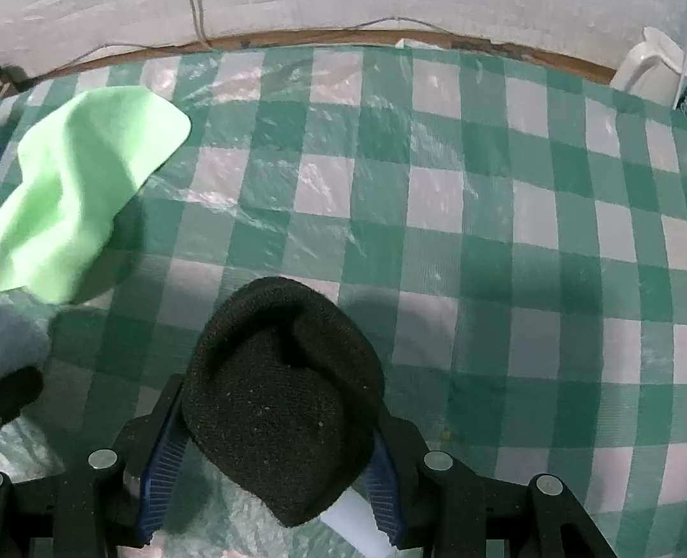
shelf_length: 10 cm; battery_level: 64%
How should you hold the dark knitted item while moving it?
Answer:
Grip it firmly and lift it clear.
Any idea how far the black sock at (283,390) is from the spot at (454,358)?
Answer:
4.4 in
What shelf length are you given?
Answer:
The shelf length I'm given is 10 cm.
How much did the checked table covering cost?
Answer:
I can't tell its price from a photo.
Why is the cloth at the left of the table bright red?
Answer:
It isn't red; it's light green.
